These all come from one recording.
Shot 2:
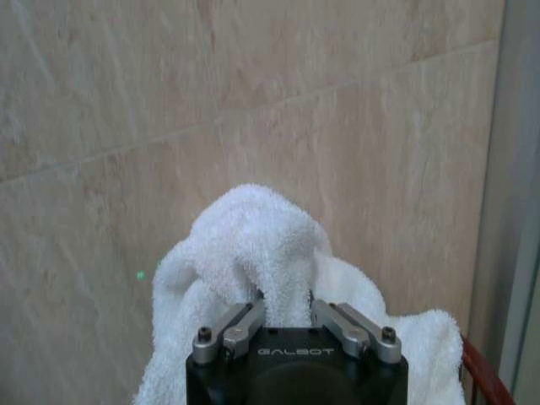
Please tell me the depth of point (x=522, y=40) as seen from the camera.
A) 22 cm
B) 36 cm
A
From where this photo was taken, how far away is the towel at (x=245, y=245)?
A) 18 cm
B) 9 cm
A
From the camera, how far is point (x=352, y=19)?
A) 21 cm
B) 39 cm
A
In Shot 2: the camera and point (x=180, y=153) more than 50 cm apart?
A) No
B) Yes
A
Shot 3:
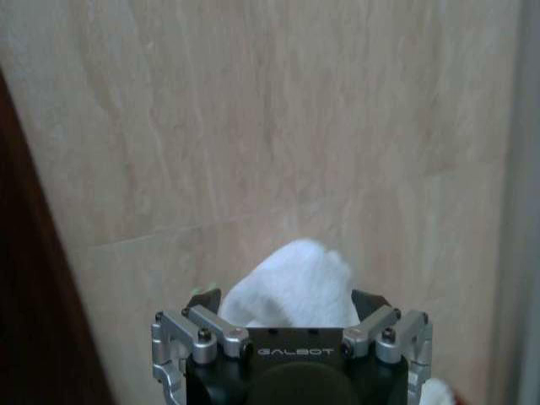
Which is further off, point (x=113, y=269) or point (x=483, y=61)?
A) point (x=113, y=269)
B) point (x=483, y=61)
A
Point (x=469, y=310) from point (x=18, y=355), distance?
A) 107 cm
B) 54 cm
B
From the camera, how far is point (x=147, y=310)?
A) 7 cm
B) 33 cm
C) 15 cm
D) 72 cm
B
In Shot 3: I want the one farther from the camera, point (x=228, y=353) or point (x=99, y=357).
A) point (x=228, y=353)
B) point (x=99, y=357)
B
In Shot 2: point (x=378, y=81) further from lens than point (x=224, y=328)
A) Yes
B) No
A
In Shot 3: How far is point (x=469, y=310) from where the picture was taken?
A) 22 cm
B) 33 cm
B
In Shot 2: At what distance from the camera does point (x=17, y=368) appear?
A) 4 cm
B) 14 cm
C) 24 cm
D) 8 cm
C
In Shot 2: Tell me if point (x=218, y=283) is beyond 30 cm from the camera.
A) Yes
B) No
B
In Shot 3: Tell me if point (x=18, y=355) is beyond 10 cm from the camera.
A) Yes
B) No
A
